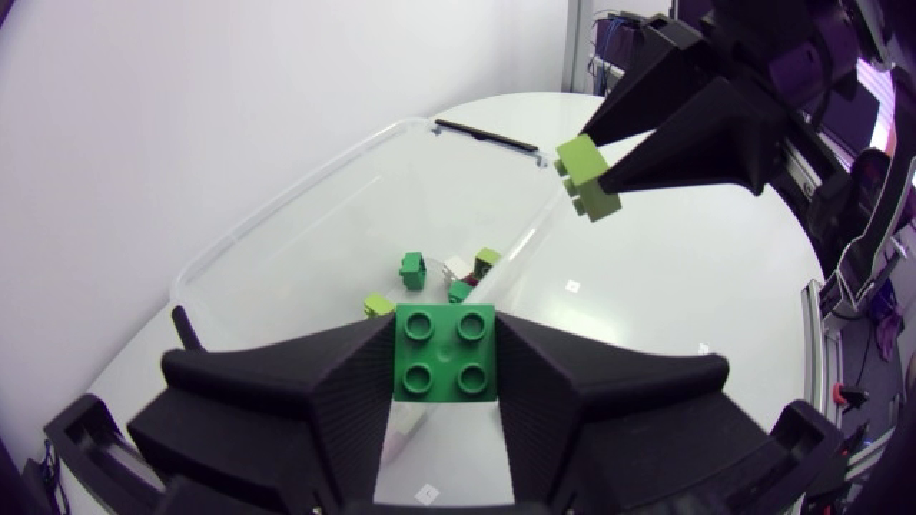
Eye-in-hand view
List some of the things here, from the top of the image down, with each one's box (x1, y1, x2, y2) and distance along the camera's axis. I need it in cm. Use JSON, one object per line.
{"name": "clear plastic bin", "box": [172, 119, 562, 350], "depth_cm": 27.3}
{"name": "white toy brick", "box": [442, 256, 472, 286], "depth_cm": 35.9}

